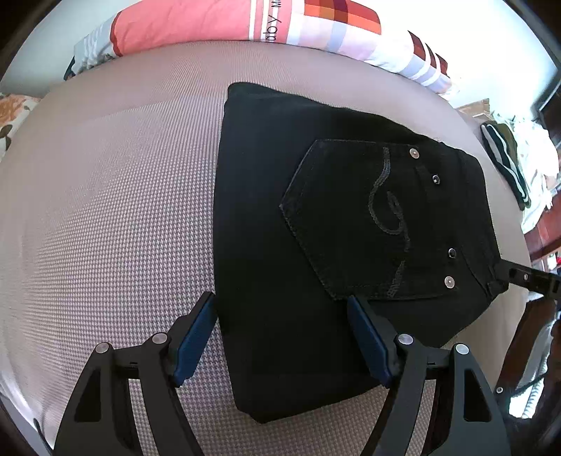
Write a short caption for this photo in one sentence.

A folded black garment with a stitched pocket lies on a light, textured surface in front of a robot gripper.

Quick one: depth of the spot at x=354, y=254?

11.7 cm.

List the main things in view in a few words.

Folded black garment, striped fabric, light surface, black gripper fingers

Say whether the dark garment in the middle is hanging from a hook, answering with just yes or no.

No

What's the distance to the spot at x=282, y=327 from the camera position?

10.5 cm.

